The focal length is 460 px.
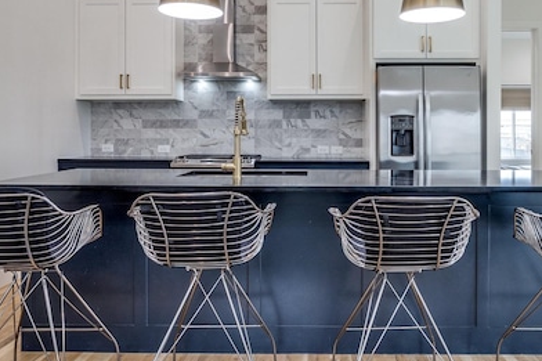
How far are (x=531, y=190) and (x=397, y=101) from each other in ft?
5.75

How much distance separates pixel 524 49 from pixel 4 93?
7377 mm

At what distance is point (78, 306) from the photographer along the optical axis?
244 centimetres

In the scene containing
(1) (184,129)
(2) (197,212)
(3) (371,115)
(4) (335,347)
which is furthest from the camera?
(1) (184,129)

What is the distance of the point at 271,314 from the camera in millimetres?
2349

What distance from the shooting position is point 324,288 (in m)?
2.31

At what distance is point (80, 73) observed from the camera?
4351mm

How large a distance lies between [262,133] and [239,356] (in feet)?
8.72

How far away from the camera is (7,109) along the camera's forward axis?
3460 mm

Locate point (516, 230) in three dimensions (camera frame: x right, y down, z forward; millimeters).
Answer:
(1089, 219, 1981)

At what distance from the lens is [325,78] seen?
417 centimetres

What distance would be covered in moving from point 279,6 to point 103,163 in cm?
213

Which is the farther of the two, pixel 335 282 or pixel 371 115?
pixel 371 115

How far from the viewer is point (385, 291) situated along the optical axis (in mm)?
2282

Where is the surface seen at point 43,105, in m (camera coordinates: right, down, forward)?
(-1.87, -0.63, 3.91)

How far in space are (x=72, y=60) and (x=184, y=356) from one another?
10.2 ft

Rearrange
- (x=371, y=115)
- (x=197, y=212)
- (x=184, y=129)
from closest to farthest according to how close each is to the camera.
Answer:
1. (x=197, y=212)
2. (x=371, y=115)
3. (x=184, y=129)

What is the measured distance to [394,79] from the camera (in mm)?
3574

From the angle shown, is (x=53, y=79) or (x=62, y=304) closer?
(x=62, y=304)

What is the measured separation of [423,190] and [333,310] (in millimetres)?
778

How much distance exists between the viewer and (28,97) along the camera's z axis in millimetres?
3694

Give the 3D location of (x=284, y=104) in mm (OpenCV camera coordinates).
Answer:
(138, -768, 4554)

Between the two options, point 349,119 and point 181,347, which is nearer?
point 181,347
